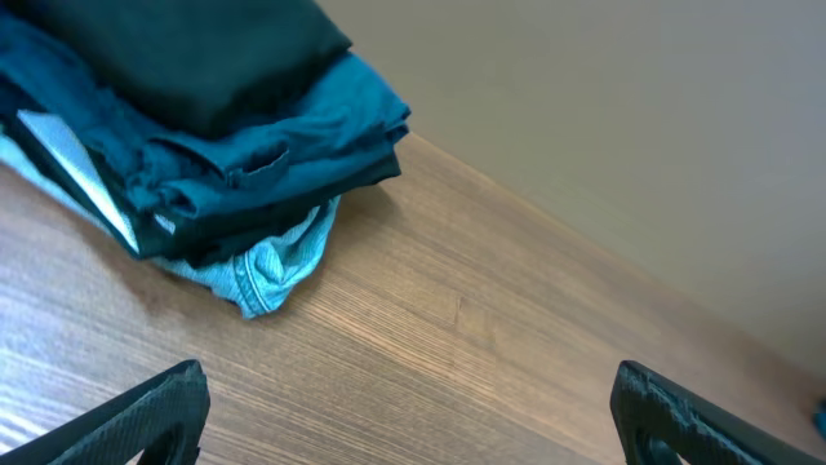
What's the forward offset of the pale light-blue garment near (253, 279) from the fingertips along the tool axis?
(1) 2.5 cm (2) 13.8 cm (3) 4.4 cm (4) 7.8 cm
(2)
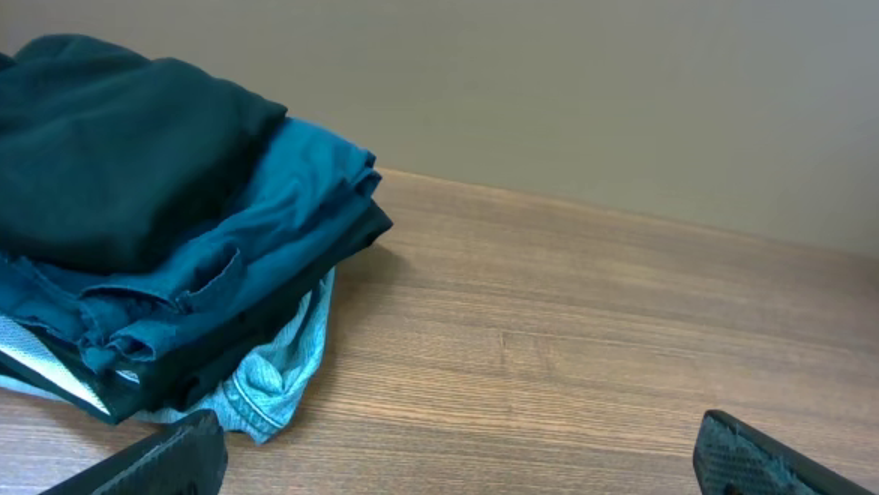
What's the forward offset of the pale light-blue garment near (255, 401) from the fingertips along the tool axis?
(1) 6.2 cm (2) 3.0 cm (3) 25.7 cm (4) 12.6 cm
(4)
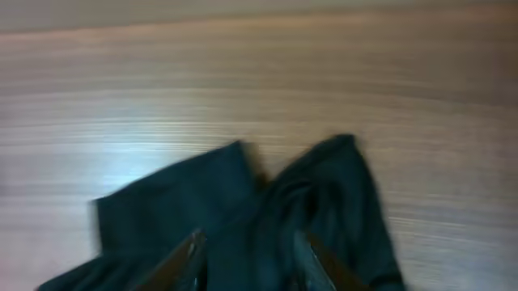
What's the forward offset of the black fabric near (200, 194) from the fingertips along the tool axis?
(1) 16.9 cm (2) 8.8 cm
(1)
